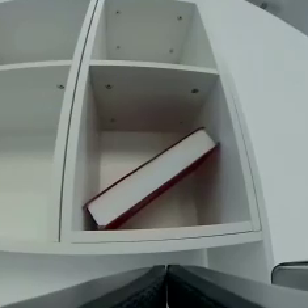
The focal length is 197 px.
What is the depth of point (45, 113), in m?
0.44
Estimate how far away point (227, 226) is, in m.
0.27
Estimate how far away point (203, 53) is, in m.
0.43
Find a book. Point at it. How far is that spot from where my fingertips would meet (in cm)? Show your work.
Where the fingertips would meet: pixel (174, 263), depth: about 11.0 cm
Book: pixel (151, 177), depth: about 33.2 cm
Ahead = object depth - fingertip depth = 33.2 - 11.0 = 22.2 cm
Right of the fingertips: about -2.4 cm
Down from the fingertips: about -4.5 cm
Total distance = sqrt(ahead^2 + right^2 + down^2) = sqrt(22.2^2 + (-2.4)^2 + (-4.5)^2) = 22.8 cm
